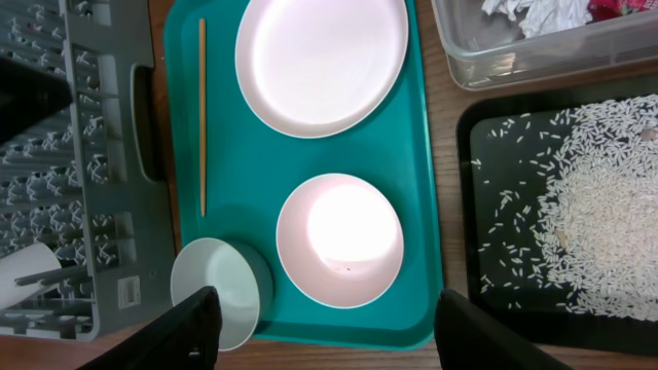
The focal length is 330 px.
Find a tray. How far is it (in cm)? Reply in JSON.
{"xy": [261, 160], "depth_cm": 37.9}
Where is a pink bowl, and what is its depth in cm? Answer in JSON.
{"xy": [339, 230], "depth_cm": 33.6}
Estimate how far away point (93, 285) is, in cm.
35.1
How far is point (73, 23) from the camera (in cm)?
36.3
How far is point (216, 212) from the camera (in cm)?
40.6
